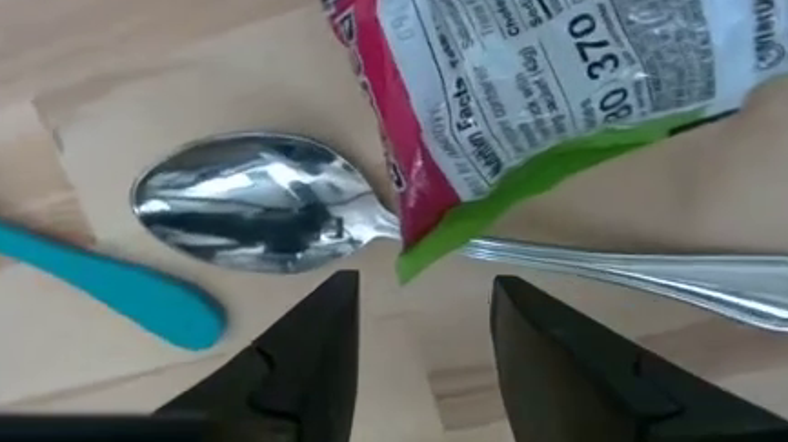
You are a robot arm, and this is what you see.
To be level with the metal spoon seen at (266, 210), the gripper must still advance 40 mm.
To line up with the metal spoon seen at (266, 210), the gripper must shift left.
